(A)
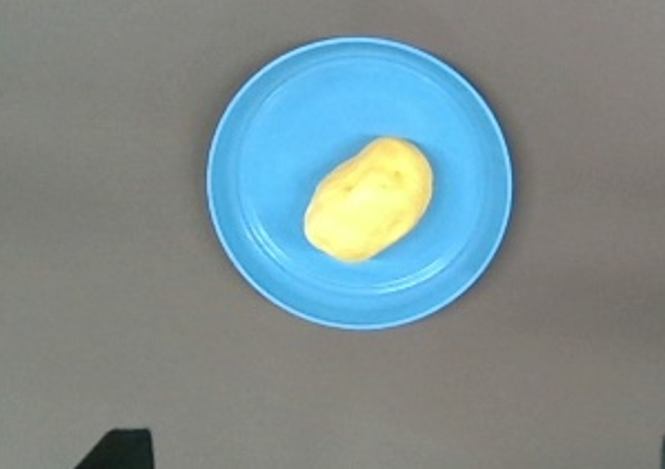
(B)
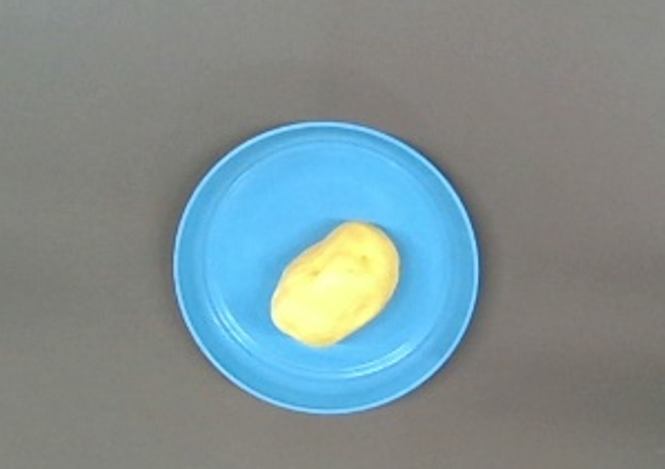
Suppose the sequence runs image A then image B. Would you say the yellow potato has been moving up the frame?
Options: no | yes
no

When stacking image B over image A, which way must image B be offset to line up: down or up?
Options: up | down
up

